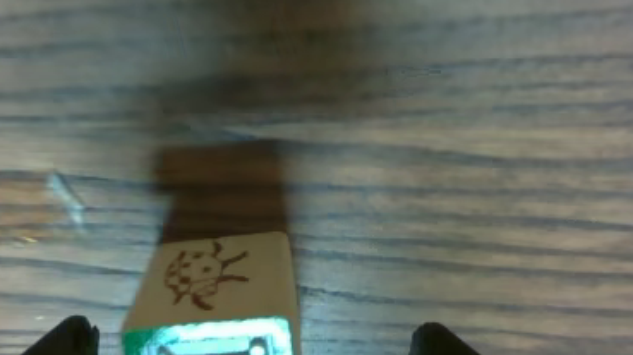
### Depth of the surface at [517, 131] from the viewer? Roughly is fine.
12 cm

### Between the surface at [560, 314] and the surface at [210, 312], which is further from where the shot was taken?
The surface at [560, 314]

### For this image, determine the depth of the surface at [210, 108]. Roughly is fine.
11 cm

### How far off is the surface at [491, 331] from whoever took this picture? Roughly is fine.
14 cm

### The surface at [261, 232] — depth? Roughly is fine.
12 cm

